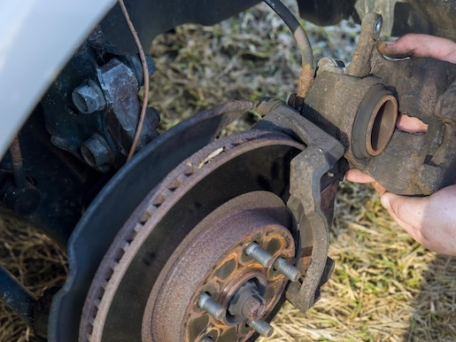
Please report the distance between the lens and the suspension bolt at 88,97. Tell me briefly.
About 929 millimetres from the camera.

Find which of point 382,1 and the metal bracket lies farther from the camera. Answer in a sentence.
That would be point 382,1.

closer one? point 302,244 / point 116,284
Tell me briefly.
Closer: point 116,284

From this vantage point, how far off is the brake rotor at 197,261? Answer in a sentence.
It's roughly 914 millimetres from the lens.

